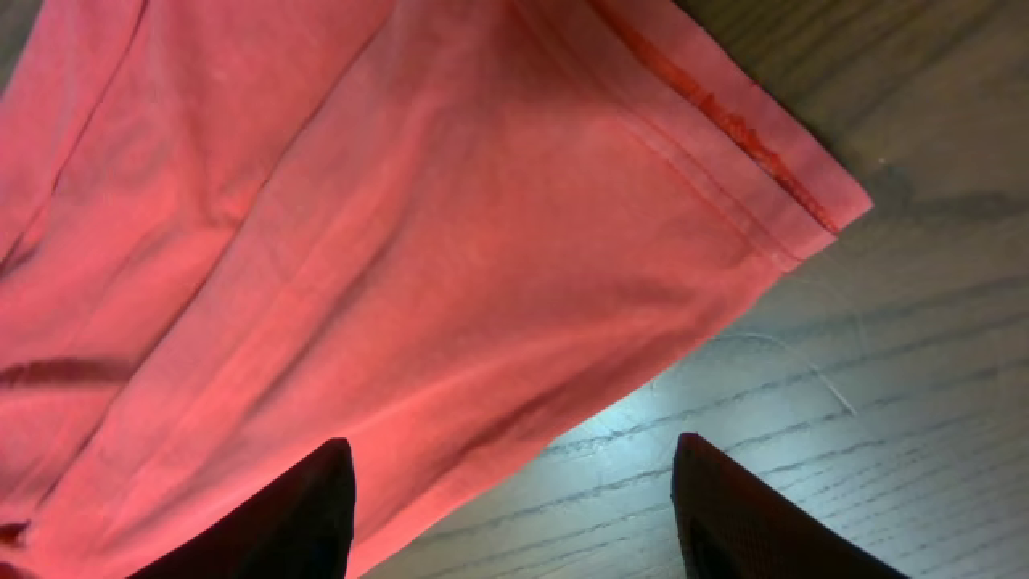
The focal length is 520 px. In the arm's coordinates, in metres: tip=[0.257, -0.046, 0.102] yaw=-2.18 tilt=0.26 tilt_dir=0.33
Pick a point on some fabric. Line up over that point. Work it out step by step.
Fabric: pixel (388, 219)
Where the gripper would land: (574, 298)
Offset right in the image ≈ -0.077 m
Offset up in the image ≈ 0.028 m
Image right, in the arm's axes = (cos(yaw), sin(yaw)) = (cos(-2.18), sin(-2.18)) = (-0.572, -0.820)
Image up, in the arm's axes = (-sin(yaw), cos(yaw)) = (0.820, -0.572)
Move = offset right * image right + offset up * image up = -0.077 * (-0.572, -0.820) + 0.028 * (0.820, -0.572) = (0.067, 0.047) m
Goal = tip + move = (0.257, -0.046) + (0.067, 0.047) = (0.324, 0.001) m
Length of the move = sqrt(0.067^2 + 0.047^2) = 0.082 m
Lined up before the move (within 0.02 m)? 0.082 >= 0.02, so no
